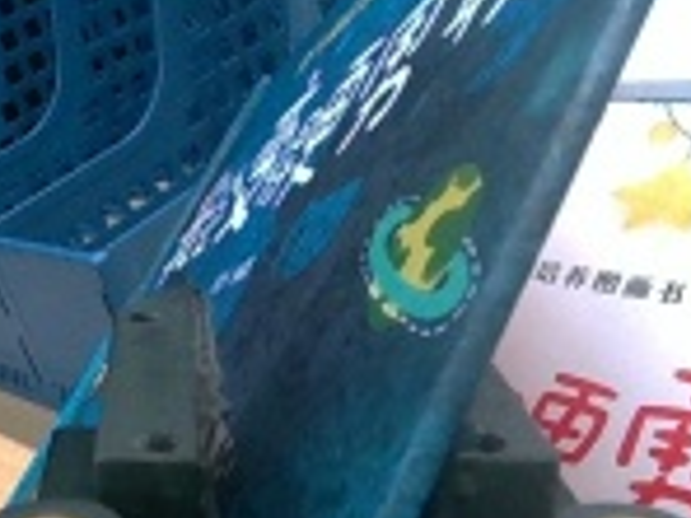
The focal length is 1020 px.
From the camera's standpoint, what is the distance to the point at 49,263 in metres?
0.363

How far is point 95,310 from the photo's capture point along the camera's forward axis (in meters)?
0.359

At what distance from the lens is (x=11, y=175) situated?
492mm

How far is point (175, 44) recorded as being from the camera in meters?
0.459

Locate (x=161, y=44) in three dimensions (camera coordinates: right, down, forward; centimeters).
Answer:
(-8.4, -9.6, 45.4)

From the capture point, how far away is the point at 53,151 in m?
0.512

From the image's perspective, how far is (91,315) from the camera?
36.2 centimetres

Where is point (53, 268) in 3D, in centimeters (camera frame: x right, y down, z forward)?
(-10.7, 0.3, 36.2)

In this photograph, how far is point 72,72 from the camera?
51.4 centimetres

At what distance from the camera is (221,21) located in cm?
48.0

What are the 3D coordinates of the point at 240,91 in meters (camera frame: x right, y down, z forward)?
(-0.052, -0.080, 0.491)

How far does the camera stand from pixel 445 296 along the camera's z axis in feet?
0.276
